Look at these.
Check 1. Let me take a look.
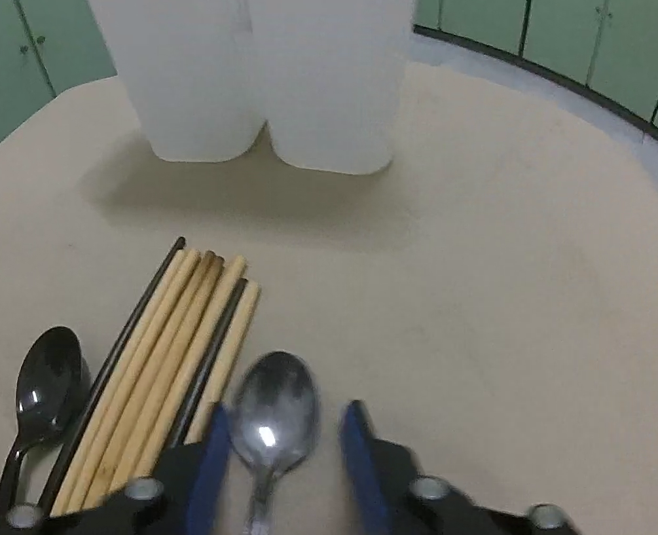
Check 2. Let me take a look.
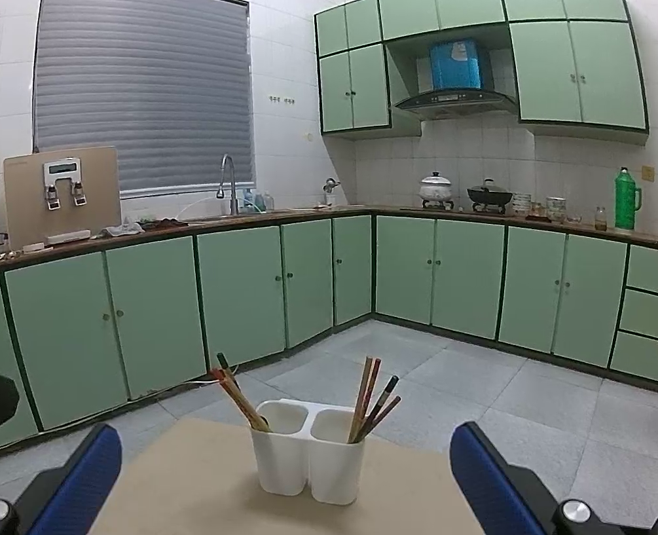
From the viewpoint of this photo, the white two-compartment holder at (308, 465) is 47.9 centimeters away.
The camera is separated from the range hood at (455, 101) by 227.3 centimeters.
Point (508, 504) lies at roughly 8.2 centimeters from the camera.
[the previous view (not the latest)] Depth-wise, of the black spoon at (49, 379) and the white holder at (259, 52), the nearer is the black spoon.
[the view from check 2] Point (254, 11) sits 243.3 centimeters from the camera.
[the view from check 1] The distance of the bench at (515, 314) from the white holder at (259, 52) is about 15.1 centimeters.
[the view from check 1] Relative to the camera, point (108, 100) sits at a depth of 29.4 centimeters.
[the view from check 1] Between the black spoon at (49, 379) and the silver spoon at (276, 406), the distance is 8.6 centimeters.
